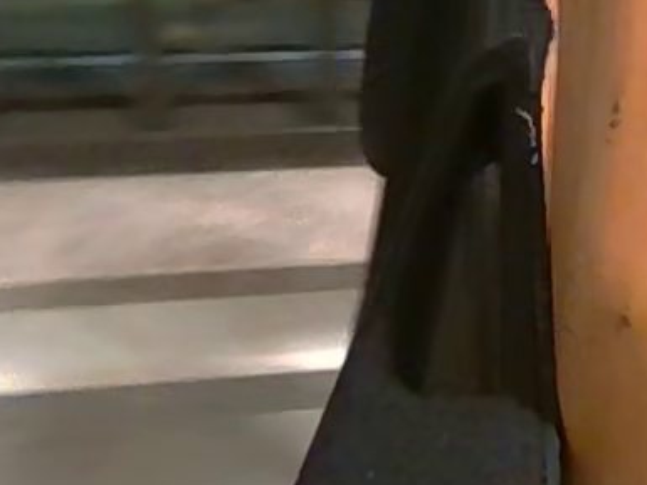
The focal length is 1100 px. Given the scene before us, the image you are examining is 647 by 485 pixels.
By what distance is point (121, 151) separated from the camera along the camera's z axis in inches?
35.18

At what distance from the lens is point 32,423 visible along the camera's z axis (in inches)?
44.02

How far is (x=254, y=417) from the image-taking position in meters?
1.118

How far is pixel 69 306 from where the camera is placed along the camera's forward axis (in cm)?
88.0

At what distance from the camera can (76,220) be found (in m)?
0.914

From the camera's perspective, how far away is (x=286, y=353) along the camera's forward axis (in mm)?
1047

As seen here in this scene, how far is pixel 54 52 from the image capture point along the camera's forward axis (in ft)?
2.805

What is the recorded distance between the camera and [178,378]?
3.501 ft

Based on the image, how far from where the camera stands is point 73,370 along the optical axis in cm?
103.6
